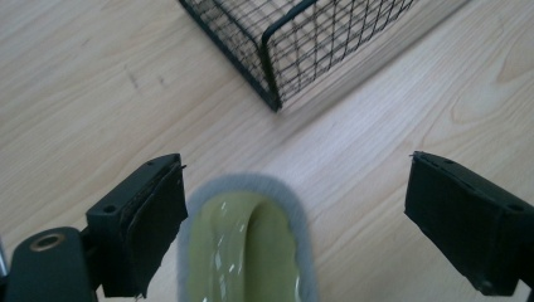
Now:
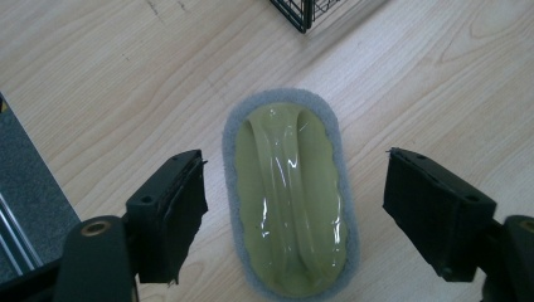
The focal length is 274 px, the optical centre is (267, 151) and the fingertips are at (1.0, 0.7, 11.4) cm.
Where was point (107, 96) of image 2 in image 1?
[76, 168]
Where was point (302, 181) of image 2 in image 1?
[246, 288]
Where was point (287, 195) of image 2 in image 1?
[225, 301]
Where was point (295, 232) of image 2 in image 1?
out of view
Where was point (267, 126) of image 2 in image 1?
[215, 224]
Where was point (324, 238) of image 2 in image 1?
out of view
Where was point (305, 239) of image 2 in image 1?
out of view
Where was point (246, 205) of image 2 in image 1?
out of view
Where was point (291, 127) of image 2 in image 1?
[241, 227]
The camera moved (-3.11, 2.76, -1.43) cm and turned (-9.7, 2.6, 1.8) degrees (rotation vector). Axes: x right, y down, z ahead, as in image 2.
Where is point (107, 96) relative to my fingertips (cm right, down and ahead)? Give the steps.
Match in image 1: (76, 168)
Lens distortion: small
With the camera's turn undone = (76, 168) rotated by (9.7, -2.6, -1.8) degrees = (56, 128)
Parallax in x = 56 − 107 = -51 px
Pixels from centre = 56 − 267 = -211 px
Depth = (focal length × move right − pixels from centre × move ahead) ÷ parallax = (274 × (-3.11) − (-211) × (-1.43)) ÷ (-51) = (-852.14 − 301.73) ÷ (-51) = -1153.87 ÷ (-51) = 22.6 cm
Right of the camera = (x − centre x) × depth ÷ focal length = (107 − 267) × 22.6 ÷ 274 = -13.2 cm
Down from the camera = (y − centre y) × depth ÷ focal length = (96 − 151) × 22.6 ÷ 274 = -4.5 cm
From the fingertips = (right, down, depth) − fingertips = (-13.2, -4.5, 22.6) − (1.0, 0.7, 11.4) = (-14.2, -5.2, 11.2) cm
Is that point where the fingertips would close? no
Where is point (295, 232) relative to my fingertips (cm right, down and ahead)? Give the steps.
Match in image 1: out of view, so can't triangulate
Estimated depth ≈ 14.9 cm
Right of the camera = (x − centre x) × depth ÷ focal length = (295 − 267) × 14.9 ÷ 274 = 1.5 cm
Down from the camera = (y − centre y) × depth ÷ focal length = (232 − 151) × 14.9 ÷ 274 = 4.4 cm
From the fingertips = (right, down, depth) − fingertips = (1.5, 4.4, 14.9) − (1.0, 0.7, 11.4) = (0.5, 3.7, 3.5) cm
Is that point where the fingertips would close? no
